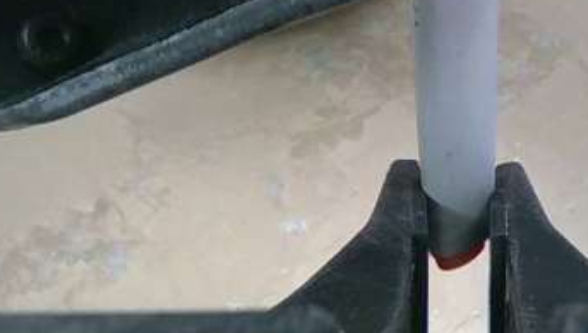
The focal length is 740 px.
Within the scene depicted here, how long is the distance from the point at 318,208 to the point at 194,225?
94 mm

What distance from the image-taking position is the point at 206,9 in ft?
0.283

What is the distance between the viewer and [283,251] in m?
0.531

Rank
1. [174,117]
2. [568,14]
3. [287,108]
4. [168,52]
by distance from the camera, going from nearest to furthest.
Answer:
[168,52]
[568,14]
[287,108]
[174,117]

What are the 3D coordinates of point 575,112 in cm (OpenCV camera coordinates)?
(19.6, -3.7, 49.6)

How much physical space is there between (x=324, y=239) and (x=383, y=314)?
17.66 inches

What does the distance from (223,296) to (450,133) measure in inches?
17.25

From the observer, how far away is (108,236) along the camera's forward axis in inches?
23.61

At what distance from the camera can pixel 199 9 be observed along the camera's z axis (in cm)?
8.7

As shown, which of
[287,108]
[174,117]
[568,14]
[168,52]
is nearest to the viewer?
[168,52]

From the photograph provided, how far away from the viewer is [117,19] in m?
0.101

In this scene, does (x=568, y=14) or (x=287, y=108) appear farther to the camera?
(x=287, y=108)

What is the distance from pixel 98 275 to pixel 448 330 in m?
0.264

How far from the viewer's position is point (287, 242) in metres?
0.533

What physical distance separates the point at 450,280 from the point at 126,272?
0.777 feet

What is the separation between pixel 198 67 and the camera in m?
0.665

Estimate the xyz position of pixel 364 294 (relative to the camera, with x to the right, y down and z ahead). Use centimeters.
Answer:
(0.8, 1.4, 8.3)

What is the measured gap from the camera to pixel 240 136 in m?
0.603

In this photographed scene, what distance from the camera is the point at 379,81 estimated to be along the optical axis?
58.0 centimetres

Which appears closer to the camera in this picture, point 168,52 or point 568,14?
point 168,52

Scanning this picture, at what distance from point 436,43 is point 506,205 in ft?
0.098

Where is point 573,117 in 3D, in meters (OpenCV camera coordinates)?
(0.194, -0.033, 0.494)
